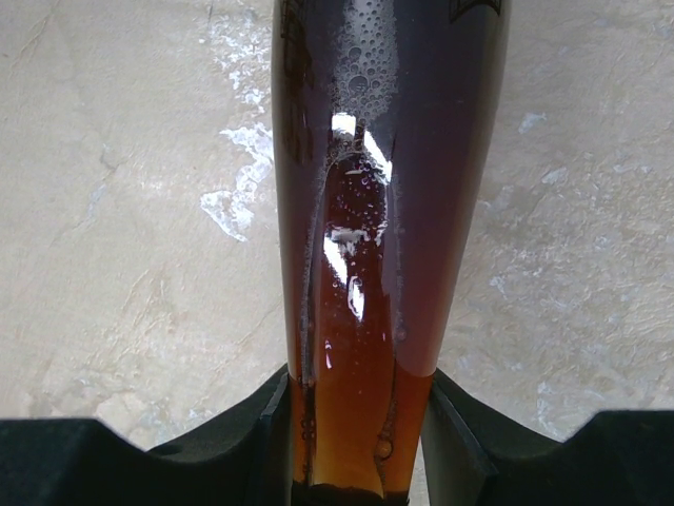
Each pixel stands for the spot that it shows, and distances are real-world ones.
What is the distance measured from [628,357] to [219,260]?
20.5cm

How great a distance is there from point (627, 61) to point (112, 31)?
0.857 feet

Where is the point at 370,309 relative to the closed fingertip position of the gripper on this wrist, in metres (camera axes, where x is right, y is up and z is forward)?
(0.000, 0.024, -0.035)

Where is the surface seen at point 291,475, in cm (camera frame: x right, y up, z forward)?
(-1.1, -5.2, 10.6)

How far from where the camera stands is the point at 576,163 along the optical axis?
0.200m

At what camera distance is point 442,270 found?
0.113 metres

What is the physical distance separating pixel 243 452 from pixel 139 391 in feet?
0.713

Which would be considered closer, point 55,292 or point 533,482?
point 533,482

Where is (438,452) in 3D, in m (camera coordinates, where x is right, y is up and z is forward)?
(0.022, -0.043, 0.096)

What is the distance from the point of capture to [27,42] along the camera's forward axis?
0.271 meters

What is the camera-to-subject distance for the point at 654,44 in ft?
0.625

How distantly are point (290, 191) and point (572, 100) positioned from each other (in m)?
0.156

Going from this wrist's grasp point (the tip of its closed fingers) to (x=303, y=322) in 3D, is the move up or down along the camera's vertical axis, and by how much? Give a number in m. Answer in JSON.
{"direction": "up", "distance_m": 0.021}

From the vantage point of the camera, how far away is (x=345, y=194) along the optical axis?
0.352ft

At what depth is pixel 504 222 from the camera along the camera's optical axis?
0.209 m

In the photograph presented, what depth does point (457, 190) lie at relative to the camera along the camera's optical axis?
0.110 metres

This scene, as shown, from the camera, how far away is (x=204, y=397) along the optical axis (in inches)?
9.90

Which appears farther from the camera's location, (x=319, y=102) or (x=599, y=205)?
(x=599, y=205)

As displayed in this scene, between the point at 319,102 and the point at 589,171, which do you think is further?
the point at 589,171

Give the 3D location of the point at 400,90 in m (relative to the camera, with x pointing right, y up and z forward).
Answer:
(0.014, 0.036, 0.102)

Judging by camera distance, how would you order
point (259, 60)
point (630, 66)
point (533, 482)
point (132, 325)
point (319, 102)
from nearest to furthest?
point (533, 482) < point (319, 102) < point (630, 66) < point (259, 60) < point (132, 325)

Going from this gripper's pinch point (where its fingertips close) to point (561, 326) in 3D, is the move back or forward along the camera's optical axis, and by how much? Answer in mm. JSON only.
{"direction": "forward", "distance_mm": 59}

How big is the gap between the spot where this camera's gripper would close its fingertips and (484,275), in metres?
0.095

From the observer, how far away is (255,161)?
0.784 ft

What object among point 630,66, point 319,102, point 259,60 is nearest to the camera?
point 319,102

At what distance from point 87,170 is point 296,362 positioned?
20.9cm

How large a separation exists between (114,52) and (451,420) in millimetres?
264
